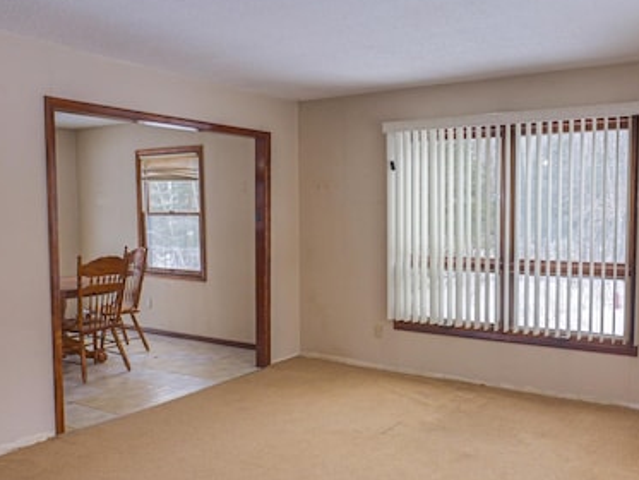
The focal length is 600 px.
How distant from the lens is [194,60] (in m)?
4.19

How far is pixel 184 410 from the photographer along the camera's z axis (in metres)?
4.29

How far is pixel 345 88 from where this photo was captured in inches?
195

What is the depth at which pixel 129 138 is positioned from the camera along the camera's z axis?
708cm

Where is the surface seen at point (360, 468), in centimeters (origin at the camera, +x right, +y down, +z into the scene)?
(22, 122, 317)

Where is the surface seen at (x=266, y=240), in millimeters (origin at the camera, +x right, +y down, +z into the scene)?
(-444, 10, 5357)

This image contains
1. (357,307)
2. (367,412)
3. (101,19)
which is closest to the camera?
(101,19)

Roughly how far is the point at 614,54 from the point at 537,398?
242cm

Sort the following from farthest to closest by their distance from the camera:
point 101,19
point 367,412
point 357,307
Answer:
point 357,307 → point 367,412 → point 101,19

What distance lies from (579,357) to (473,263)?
1041 millimetres

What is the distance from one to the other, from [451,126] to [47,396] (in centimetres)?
328

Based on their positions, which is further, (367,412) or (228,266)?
(228,266)

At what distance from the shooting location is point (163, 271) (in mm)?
6870

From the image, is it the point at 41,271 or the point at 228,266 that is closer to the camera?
the point at 41,271

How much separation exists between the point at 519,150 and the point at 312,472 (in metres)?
2.63

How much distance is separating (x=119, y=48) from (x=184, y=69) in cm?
58

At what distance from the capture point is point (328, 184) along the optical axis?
18.0ft

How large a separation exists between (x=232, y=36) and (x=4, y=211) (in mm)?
1623

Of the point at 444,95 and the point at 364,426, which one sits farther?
the point at 444,95

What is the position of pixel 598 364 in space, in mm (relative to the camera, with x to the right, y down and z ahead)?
(1980, 883, 4027)

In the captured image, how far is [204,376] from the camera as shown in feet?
17.0

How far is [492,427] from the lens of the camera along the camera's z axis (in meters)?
3.66

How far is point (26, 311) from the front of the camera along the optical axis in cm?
380
